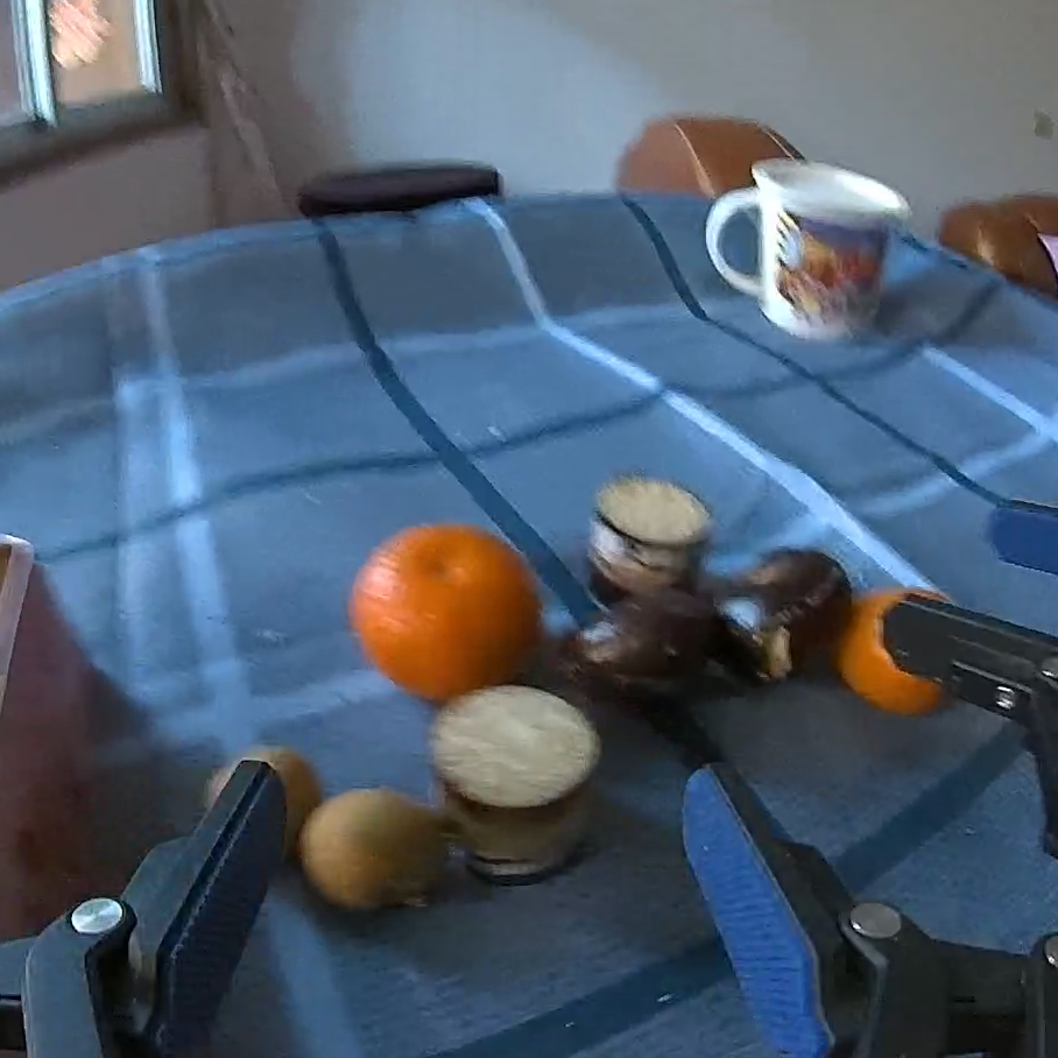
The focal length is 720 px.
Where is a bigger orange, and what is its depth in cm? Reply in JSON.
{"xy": [445, 611], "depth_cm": 16.7}
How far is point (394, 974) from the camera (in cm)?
12.8
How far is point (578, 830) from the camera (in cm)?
14.2
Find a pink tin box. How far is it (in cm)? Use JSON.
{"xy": [20, 716], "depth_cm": 13.3}
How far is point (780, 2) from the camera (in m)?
1.609
